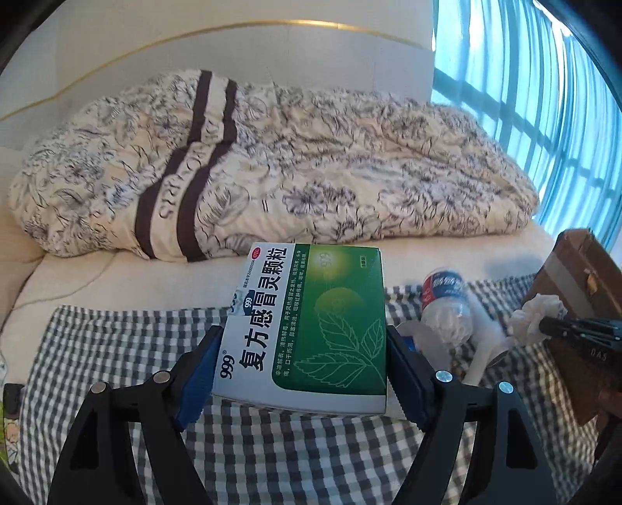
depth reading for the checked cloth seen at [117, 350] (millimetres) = 216
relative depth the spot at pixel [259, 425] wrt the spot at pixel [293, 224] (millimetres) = -164
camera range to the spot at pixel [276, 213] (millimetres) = 343
